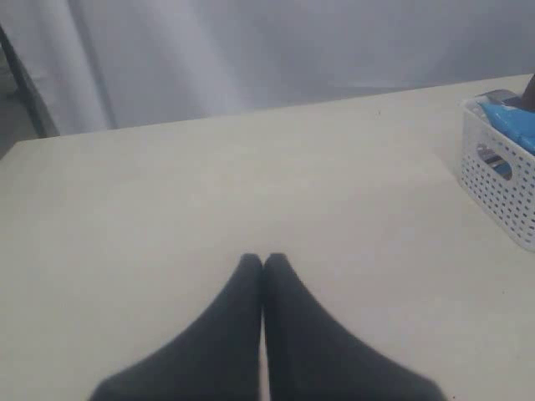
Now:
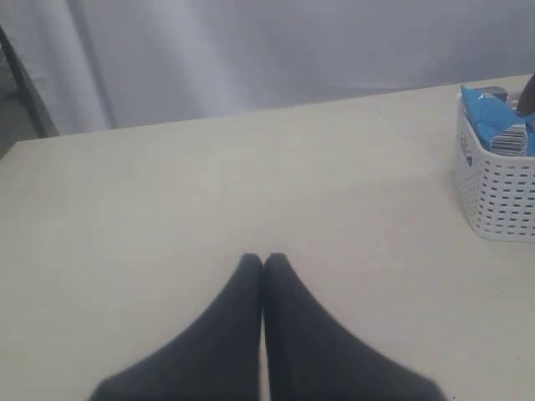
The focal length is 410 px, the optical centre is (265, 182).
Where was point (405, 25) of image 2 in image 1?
[406, 25]
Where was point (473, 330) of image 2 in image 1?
[473, 331]
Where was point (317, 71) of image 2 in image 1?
[317, 71]
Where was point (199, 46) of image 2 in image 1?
[199, 46]
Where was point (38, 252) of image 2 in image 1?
[39, 252]
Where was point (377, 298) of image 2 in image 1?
[377, 299]
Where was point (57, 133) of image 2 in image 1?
[57, 132]
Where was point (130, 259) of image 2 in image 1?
[130, 259]
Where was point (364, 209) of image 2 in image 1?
[364, 209]
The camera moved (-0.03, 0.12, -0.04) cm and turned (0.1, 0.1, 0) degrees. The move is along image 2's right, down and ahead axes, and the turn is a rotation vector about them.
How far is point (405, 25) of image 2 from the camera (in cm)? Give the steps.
In image 1: (406, 25)
Lens distortion: small
With the camera's turn undone = (406, 25) rotated by (-0.1, -0.1, 0) degrees = (405, 26)
Parallax in y = 26 - 25 = 1 px, too small to triangulate
Estimated depth ≈ 71.2 cm
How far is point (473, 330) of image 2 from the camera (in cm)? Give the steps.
In image 1: (473, 331)
Lens distortion: small
With the camera's turn undone = (473, 331) rotated by (-0.1, -0.1, 0) degrees = (472, 332)
Parallax in y = 332 - 330 = 2 px, too small to triangulate
Estimated depth ≈ 31.1 cm
